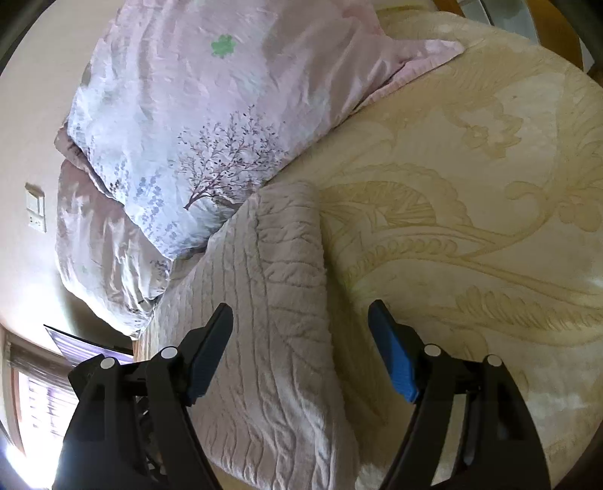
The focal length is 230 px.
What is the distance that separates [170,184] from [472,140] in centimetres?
27.7

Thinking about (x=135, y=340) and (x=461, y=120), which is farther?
(x=135, y=340)

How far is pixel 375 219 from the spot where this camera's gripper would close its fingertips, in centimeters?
7.1

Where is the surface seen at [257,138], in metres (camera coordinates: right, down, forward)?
(-0.039, -0.093, 0.184)

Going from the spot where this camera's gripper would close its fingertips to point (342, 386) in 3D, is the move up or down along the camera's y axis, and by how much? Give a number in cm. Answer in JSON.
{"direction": "down", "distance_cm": 4.6}

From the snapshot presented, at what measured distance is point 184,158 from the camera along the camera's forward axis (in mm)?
197

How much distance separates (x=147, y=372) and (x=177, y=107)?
0.21 metres

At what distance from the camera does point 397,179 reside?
13.8cm

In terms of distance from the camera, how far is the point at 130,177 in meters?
0.23

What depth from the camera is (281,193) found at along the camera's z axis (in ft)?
0.56

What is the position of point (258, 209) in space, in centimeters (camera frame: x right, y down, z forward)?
(-3.3, -2.7, 17.2)

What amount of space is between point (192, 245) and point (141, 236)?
0.15 m

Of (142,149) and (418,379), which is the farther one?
(142,149)

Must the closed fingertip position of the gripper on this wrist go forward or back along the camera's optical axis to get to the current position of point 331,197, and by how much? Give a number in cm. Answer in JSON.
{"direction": "forward", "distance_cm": 4.5}

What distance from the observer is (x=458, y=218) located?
0.10 metres

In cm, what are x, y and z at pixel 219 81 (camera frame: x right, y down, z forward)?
(-6.8, -13.6, 14.8)

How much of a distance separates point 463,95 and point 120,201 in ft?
1.47

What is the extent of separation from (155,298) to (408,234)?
528 millimetres

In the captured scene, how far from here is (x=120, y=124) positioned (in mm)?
181

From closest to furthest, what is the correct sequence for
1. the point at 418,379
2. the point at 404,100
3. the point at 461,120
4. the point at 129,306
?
1. the point at 418,379
2. the point at 461,120
3. the point at 404,100
4. the point at 129,306

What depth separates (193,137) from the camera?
18.2 cm

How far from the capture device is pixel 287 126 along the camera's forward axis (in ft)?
0.58

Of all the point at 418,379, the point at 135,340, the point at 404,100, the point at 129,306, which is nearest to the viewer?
the point at 418,379

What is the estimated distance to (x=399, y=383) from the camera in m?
0.07

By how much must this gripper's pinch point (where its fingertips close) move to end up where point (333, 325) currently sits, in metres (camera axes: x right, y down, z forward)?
(0.018, 0.013, 0.007)

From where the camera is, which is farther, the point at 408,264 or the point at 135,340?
the point at 135,340

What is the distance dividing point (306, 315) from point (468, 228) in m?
0.10
